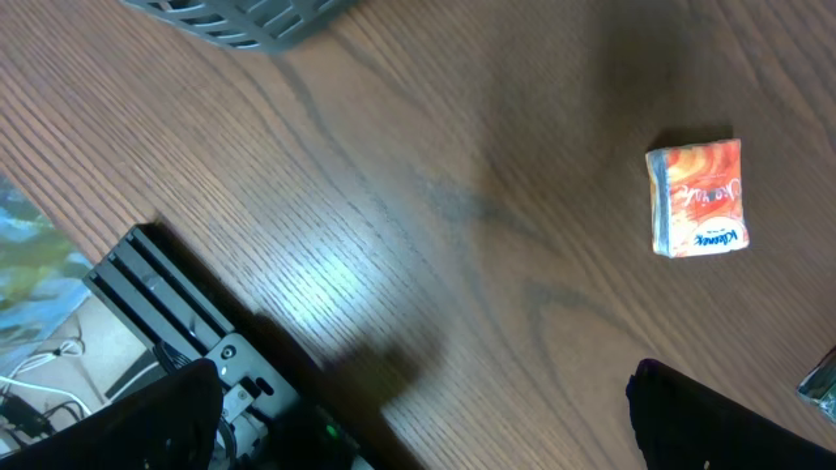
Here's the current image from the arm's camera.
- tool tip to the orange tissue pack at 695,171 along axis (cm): 19
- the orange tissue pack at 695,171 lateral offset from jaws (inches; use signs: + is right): 7
